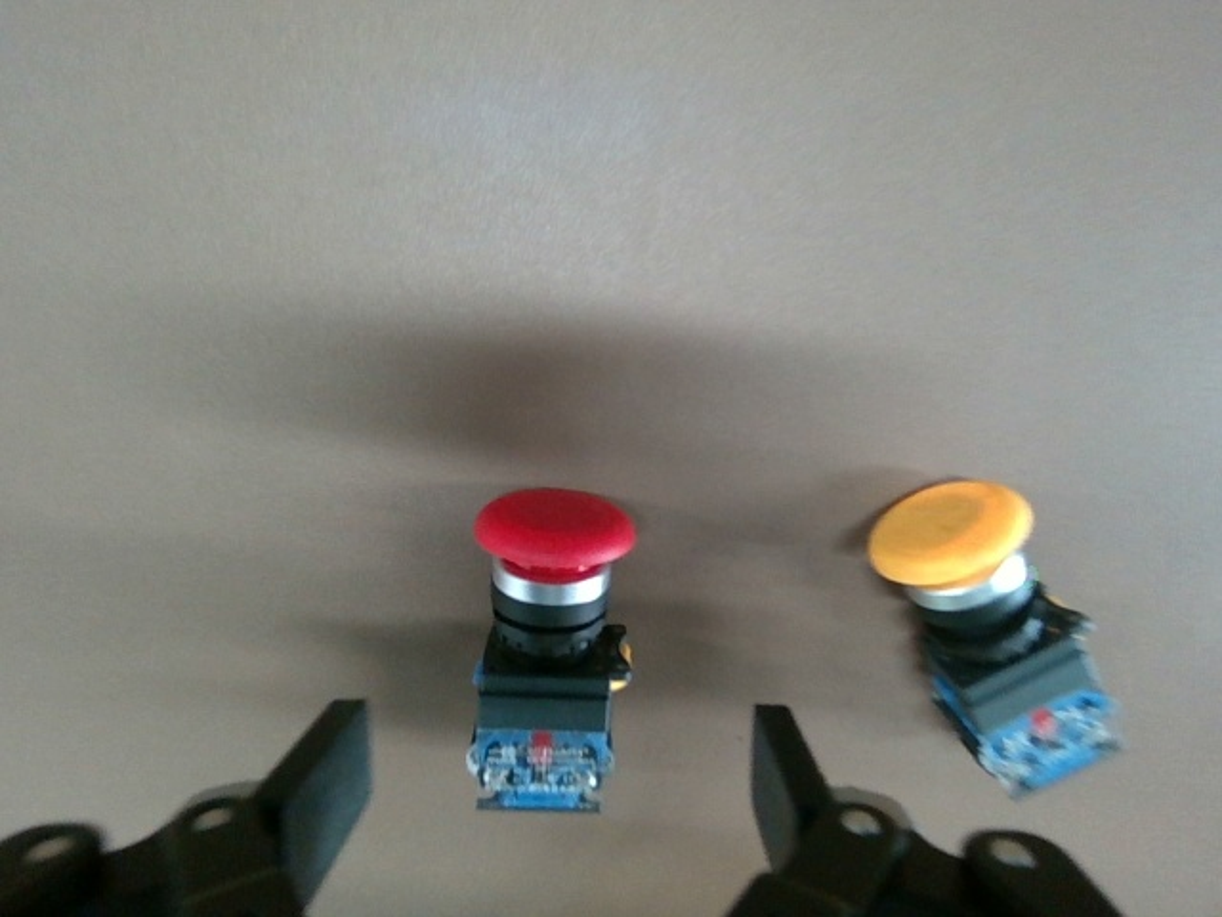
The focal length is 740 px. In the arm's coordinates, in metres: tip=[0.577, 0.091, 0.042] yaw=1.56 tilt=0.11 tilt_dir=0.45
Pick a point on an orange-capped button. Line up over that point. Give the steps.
Orange-capped button: pixel (963, 574)
Spot straight below the gripper: (567, 701)
Error right in the picture: about 0.096 m
Error up in the picture: about 0.028 m
Picture right, in the arm's axes = (cos(yaw), sin(yaw)) = (cos(1.56), sin(1.56)) = (0.011, 1.000)
Picture up, in the arm's axes = (-sin(yaw), cos(yaw)) = (-1.000, 0.011)
Move = error right * picture right + error up * picture up = 0.096 * (0.011, 1.000) + 0.028 * (-1.000, 0.011) = (-0.027, 0.096) m
New position = tip + move = (0.577, 0.091) + (-0.027, 0.096) = (0.550, 0.187) m
Length of the move = sqrt((-0.027)^2 + 0.096^2) = 0.100 m
Lined up already (within 0.02 m)? 0.100 >= 0.02, so no
